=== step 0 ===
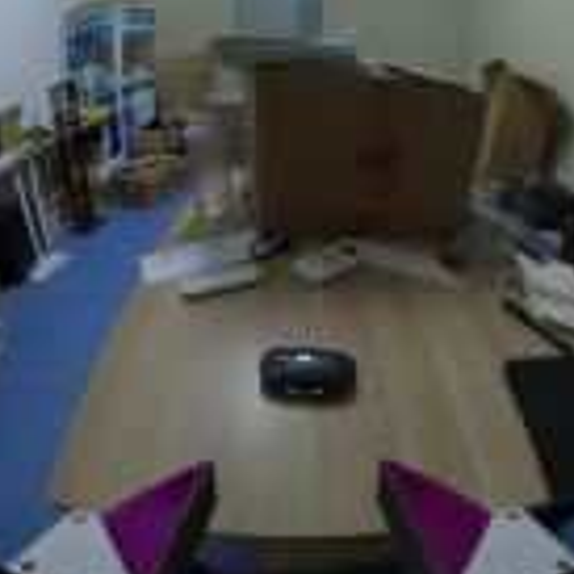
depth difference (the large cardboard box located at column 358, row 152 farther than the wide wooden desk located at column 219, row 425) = 23.0 cm
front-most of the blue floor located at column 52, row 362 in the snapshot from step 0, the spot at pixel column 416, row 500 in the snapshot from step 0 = the spot at pixel column 416, row 500 in the snapshot from step 0
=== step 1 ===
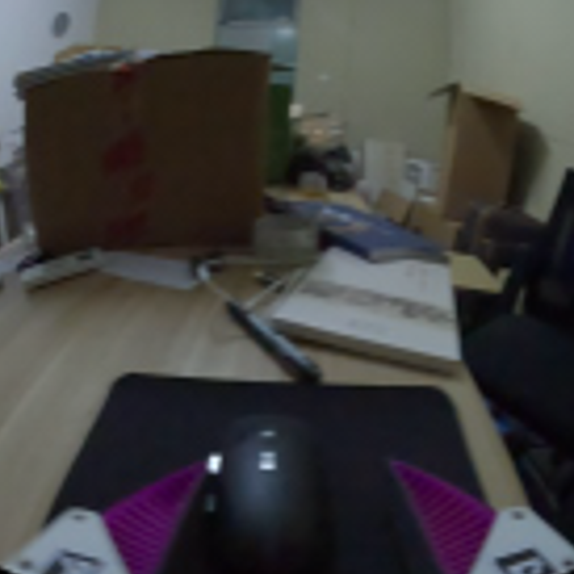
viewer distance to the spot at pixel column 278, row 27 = 299.7 cm
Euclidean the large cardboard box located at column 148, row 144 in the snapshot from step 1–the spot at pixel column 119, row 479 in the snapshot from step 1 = 46.0 cm
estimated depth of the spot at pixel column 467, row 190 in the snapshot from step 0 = 62.1 cm
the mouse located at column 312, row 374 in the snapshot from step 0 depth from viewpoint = 35.6 cm
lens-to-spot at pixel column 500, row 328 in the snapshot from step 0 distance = 46.2 cm
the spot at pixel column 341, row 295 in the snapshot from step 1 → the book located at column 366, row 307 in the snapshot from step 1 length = 3.4 cm
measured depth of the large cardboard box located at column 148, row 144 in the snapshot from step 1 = 48.6 cm
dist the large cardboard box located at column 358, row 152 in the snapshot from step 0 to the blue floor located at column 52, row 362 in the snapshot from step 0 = 147.6 cm
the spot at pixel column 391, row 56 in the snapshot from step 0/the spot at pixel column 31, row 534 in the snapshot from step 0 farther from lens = the spot at pixel column 391, row 56 in the snapshot from step 0
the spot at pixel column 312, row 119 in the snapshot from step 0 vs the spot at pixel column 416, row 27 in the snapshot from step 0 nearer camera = the spot at pixel column 312, row 119 in the snapshot from step 0
